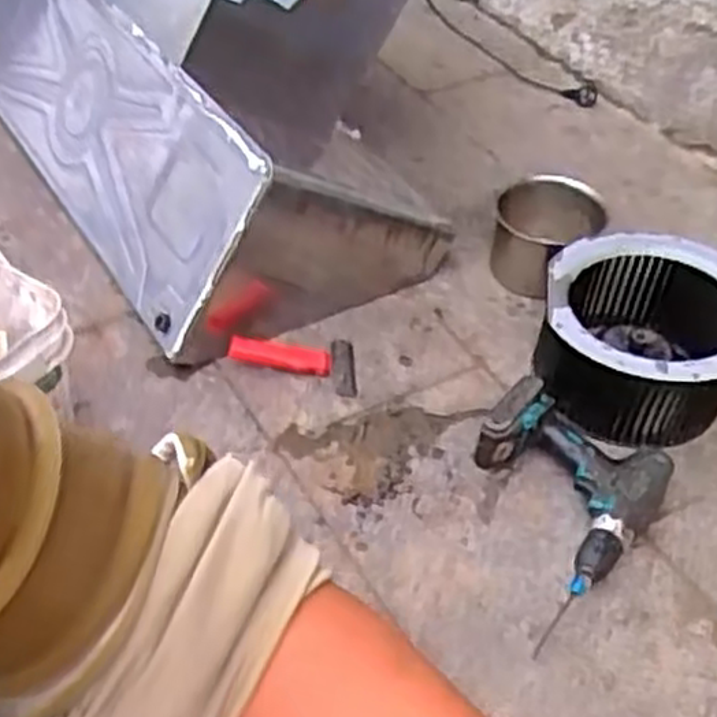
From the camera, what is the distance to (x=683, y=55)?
179.2cm

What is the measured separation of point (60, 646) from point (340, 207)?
106.7 centimetres

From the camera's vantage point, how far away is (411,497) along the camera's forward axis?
3.606 ft

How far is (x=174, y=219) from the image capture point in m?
1.250

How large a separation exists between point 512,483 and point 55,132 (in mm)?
897

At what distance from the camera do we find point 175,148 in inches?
49.97

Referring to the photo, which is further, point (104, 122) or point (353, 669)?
point (104, 122)

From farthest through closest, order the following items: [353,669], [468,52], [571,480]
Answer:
[468,52]
[571,480]
[353,669]

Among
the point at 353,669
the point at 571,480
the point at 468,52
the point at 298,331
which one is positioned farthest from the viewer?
the point at 468,52

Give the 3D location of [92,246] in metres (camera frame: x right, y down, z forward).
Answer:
(-0.381, -0.159, 1.392)

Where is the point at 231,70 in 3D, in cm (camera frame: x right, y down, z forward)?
(-19.9, -44.8, 155.6)

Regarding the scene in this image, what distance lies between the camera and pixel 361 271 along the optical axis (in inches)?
53.20

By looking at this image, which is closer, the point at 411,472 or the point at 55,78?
the point at 411,472

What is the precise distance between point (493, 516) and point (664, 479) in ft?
0.629

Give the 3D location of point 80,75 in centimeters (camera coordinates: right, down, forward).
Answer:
(-41.6, -41.9, 147.0)

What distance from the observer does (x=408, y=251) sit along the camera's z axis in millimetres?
1341

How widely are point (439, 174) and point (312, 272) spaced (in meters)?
0.374

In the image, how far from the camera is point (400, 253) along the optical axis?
1.346 metres

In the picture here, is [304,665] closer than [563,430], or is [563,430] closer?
[304,665]

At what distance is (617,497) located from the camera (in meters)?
1.057

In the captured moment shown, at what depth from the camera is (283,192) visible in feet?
4.308

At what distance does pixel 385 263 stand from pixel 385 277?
1.9 centimetres

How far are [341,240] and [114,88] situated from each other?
1.292 ft
